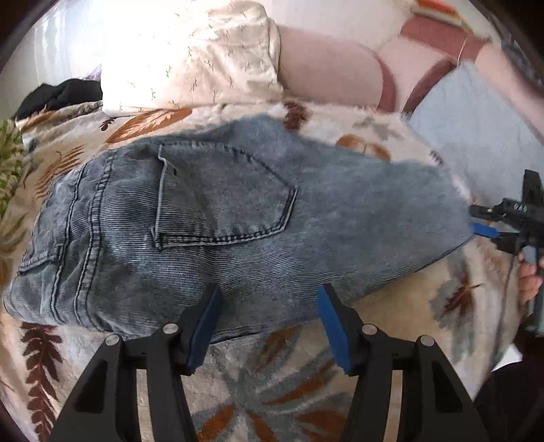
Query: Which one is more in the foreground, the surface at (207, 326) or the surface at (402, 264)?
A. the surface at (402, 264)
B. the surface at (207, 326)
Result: B
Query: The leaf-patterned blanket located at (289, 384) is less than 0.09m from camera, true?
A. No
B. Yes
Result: A
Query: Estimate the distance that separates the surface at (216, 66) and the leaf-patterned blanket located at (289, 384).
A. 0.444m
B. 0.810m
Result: A
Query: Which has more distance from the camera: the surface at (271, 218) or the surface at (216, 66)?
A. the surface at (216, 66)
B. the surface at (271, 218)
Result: A
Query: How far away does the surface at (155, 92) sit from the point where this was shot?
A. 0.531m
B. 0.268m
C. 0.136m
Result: B
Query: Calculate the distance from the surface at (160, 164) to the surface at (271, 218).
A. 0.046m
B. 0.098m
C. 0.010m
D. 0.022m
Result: B
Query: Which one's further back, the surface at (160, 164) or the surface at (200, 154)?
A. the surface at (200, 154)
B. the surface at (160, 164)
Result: A
